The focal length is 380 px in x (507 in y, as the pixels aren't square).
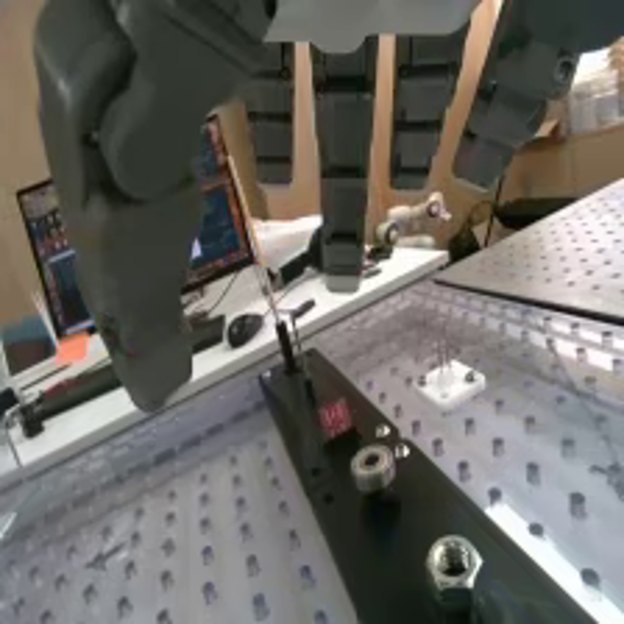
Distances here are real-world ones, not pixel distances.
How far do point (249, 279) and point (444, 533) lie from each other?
1180 mm

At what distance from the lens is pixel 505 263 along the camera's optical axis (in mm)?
470

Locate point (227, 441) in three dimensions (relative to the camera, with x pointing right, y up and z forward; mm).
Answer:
(-78, -87, 335)

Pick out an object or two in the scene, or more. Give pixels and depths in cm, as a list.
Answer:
- hex nut (452, 561): 14.5 cm

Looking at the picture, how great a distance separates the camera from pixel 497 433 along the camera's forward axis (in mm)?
230

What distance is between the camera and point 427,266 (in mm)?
850

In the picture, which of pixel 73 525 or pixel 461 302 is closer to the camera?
pixel 73 525

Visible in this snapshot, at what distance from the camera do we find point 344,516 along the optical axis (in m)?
0.204

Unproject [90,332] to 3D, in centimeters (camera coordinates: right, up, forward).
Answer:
(-59.6, -4.4, 100.3)

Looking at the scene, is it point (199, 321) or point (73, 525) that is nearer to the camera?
point (73, 525)

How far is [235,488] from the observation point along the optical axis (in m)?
0.274

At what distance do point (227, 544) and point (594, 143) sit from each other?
285.4 centimetres

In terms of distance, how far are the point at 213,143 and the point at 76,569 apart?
3.019ft

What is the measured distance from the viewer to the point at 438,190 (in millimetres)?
3047

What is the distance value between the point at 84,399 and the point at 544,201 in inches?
98.65

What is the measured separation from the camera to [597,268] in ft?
1.221

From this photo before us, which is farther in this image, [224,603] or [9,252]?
[9,252]

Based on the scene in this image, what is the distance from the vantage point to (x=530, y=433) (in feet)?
0.720
